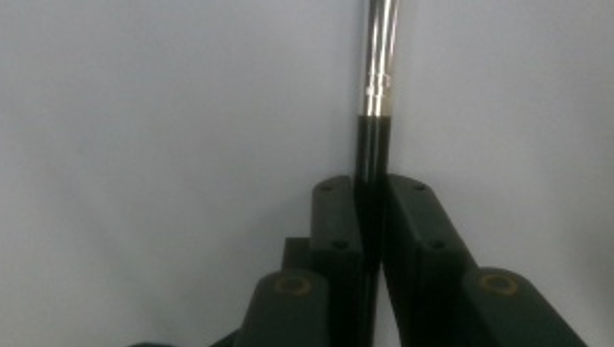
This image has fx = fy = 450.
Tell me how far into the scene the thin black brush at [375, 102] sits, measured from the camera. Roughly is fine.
10cm
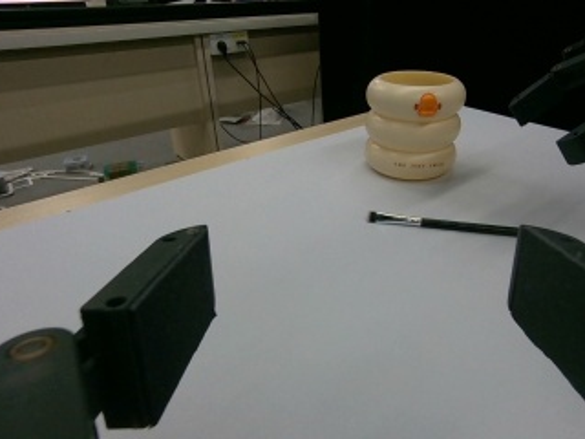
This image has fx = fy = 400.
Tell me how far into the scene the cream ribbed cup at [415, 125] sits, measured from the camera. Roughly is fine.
39cm
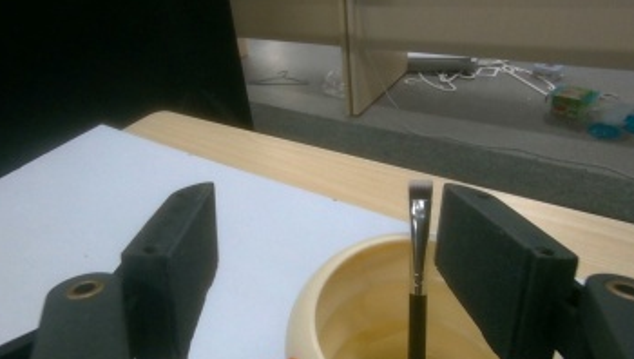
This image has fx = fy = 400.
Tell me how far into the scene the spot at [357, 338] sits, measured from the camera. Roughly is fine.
22cm
